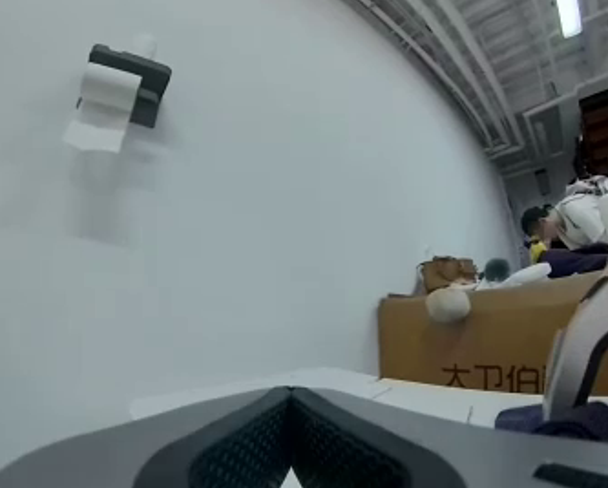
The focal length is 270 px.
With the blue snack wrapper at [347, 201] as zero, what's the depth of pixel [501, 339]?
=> This photo doesn't show any blue snack wrapper.
What's the as-the-crow-flies distance from the paper holder at [150, 79] to pixel [263, 110]?
=> About 32.6cm, straight-line.
I'd like the distance from the camera to pixel [240, 139].
=> 64.8cm or so.
Give me the depth of pixel [320, 313].
=> 70.4cm or so.
